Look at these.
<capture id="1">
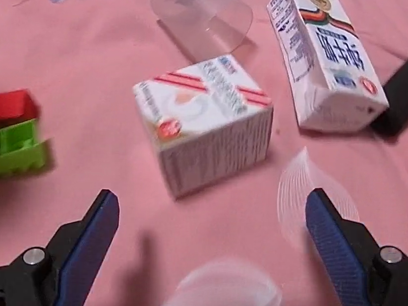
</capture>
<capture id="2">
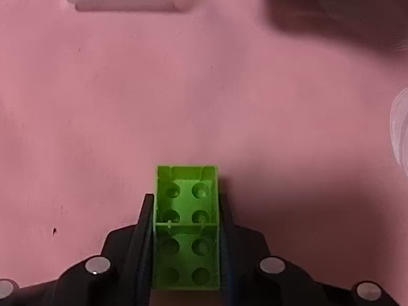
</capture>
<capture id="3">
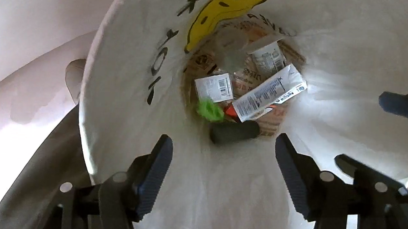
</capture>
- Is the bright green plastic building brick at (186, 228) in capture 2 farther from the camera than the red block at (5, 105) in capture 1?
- No.
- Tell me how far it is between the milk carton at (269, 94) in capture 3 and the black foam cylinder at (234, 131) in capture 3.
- 3.1 inches.
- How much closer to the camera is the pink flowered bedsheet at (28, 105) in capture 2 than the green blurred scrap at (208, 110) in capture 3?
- 7.0 inches.
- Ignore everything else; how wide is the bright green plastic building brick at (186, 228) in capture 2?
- 0.8 inches.
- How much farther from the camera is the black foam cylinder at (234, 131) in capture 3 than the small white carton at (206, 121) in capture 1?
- 7.1 inches.
